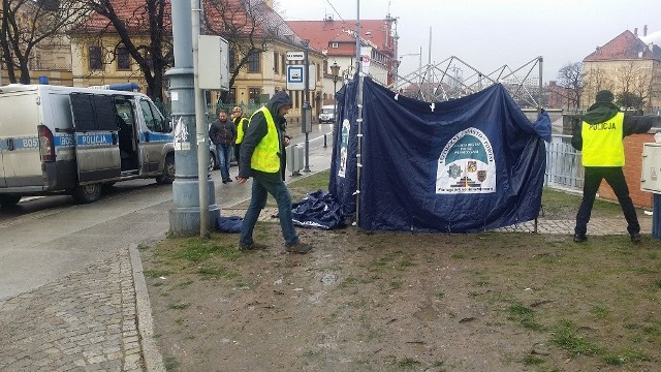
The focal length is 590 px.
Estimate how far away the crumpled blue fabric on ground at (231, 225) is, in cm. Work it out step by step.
Edges: (217, 223), (242, 223)
Real span ~ 35.8 cm
Apparent span = 242 - 217 = 25 px
Depth = focal length * real span / apparent span = 590 * 35.8 / 25 = 844.9 cm
